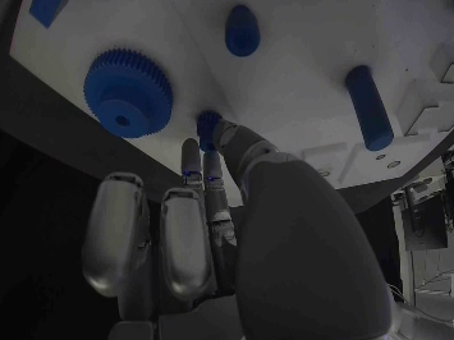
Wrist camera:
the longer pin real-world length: 1.6 inches
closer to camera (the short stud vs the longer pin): The short stud
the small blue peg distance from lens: 4.9 inches
